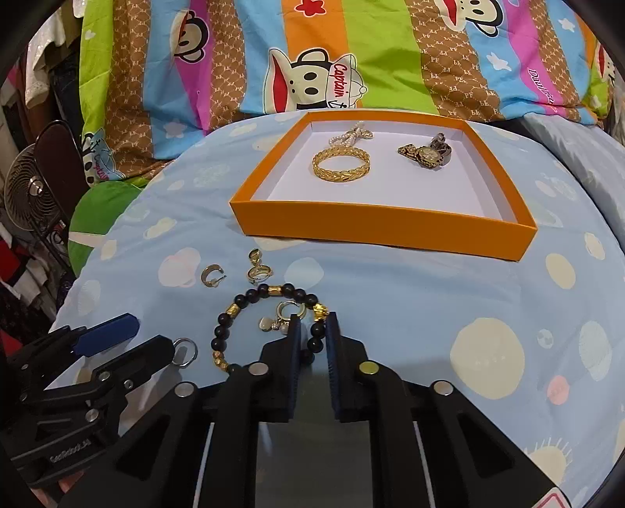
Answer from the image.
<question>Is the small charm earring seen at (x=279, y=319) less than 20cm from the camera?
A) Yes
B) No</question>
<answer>A)</answer>
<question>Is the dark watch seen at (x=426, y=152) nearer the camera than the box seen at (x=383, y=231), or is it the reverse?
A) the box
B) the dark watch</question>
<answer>A)</answer>
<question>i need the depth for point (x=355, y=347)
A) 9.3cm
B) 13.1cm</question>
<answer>A)</answer>
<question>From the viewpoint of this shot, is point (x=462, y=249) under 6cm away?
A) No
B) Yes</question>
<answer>A)</answer>
